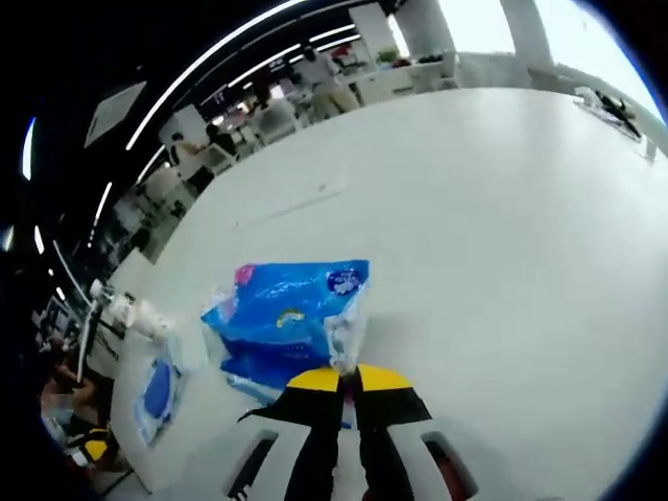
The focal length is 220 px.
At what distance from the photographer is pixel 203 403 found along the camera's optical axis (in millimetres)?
184

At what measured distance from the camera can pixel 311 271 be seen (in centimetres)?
14.8

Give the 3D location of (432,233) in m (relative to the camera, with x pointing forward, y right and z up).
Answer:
(0.218, 0.093, 0.029)

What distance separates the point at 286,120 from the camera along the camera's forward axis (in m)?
2.042

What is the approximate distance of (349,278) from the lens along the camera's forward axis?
13.3 centimetres

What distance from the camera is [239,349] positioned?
13.2cm

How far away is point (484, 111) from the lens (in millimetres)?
377

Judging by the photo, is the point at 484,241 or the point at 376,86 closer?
the point at 484,241

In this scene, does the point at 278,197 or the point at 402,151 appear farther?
the point at 278,197

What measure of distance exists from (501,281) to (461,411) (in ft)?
0.369

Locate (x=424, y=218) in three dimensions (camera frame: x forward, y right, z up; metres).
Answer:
(0.235, 0.090, 0.047)

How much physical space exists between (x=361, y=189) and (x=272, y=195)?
0.695 ft

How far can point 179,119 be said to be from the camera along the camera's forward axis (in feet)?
8.966

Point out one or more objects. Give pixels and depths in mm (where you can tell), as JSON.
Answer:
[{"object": "white worktop", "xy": [501, 230], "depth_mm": 184}, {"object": "white-and-blue packet", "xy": [157, 391]}]

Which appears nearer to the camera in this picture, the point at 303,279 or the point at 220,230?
the point at 303,279

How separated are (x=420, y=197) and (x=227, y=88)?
347.7 cm

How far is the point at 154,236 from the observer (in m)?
3.269

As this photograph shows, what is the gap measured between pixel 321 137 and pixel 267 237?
427mm
